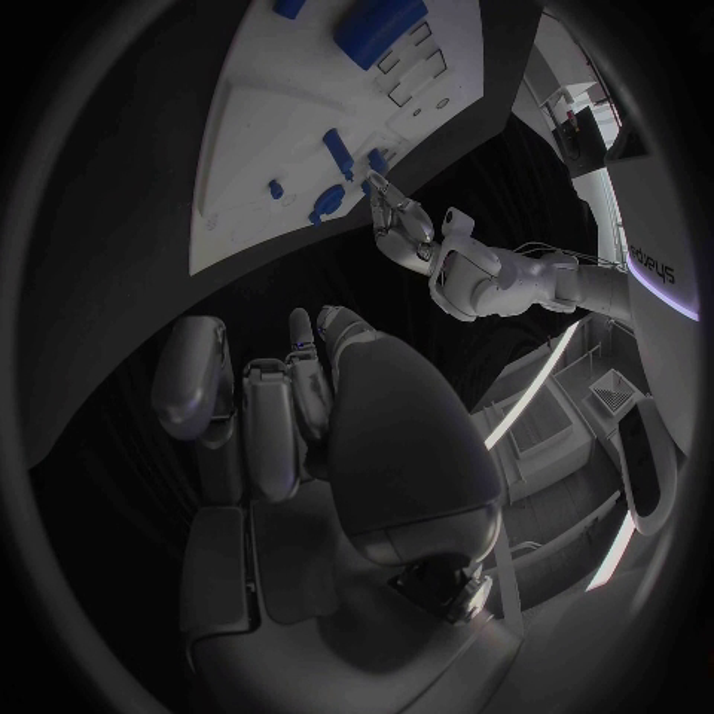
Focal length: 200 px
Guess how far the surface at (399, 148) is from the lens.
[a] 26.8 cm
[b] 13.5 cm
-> a
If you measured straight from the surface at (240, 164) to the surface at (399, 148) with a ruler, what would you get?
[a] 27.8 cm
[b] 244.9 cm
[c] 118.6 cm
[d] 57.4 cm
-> a
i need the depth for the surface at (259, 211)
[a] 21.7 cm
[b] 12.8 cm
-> a
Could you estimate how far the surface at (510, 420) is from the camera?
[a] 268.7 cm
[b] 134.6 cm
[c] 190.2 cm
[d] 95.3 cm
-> b
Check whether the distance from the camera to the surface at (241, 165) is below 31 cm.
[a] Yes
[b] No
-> a
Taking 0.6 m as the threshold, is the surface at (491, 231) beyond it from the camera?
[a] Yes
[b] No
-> a
